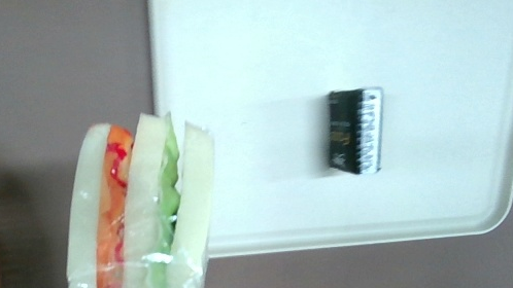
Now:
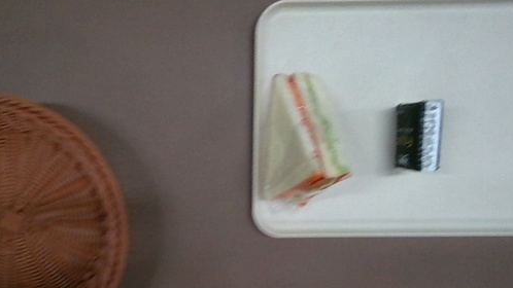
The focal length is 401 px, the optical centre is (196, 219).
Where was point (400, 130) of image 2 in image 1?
[334, 123]
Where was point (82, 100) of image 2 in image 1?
out of view
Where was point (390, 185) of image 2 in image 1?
[325, 190]
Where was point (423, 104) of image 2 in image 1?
[360, 93]
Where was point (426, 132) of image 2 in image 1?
[365, 127]
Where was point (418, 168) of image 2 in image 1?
[357, 170]
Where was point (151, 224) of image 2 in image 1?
[36, 254]
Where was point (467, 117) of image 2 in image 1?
[406, 105]
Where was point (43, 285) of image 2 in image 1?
out of view
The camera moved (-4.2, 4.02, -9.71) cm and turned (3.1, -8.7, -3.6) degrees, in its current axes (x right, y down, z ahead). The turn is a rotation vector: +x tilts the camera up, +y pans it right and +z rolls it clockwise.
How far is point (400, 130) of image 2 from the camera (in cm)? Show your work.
Match in image 1: (334, 123)
Lens distortion: small
Corrected for the turn = (334, 123) rotated by (-3.1, 8.7, 3.6) degrees = (410, 151)
Parallax in y = 151 − 130 = 21 px
Pixels from centre = 151 − 219 = -68 px
Depth = (focal length × move down − pixels from centre × move ahead) ÷ parallax = (401 × 4.02 − (-68) × (-9.71)) ÷ 21 = (1612.02 − 660.28) ÷ 21 = 951.74 ÷ 21 = 45.3 cm
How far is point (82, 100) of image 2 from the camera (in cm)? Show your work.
Match in image 1: out of view, so can't triangulate
Estimated depth ≈ 46.8 cm
